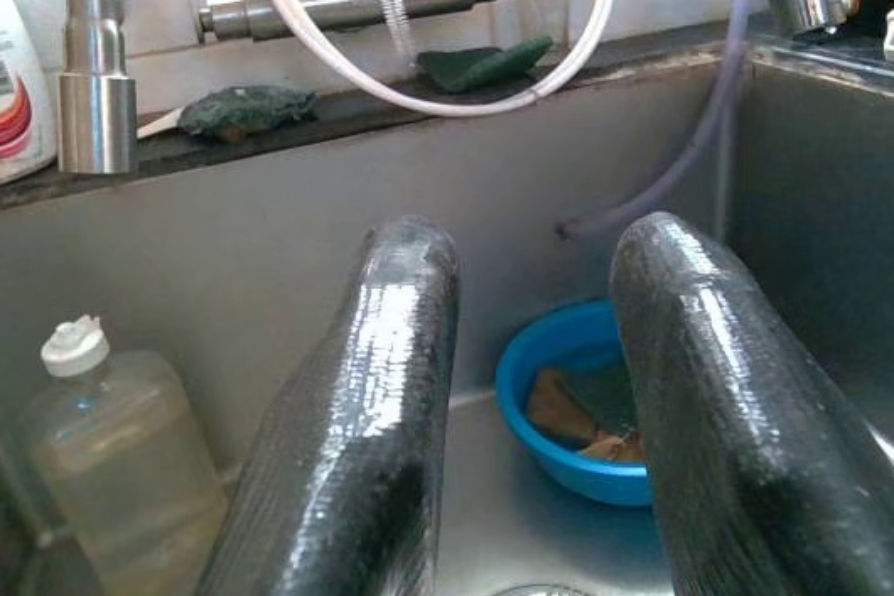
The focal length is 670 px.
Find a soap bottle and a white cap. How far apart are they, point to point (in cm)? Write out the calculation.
Soap bottle: at (117, 446), depth ≈ 33.7 cm
White cap: at (75, 348), depth ≈ 32.3 cm
Offset across the image ≈ 5.4 cm
Depth offset = 33.7 - 32.3 = 1.4 cm
Straight-line distance = √(offset across the image² + depth offset²) = √(5.4² + 1.4²) = 5.6 cm
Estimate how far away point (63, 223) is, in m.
0.349
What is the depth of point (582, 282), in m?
0.486
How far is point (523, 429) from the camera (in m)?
0.397
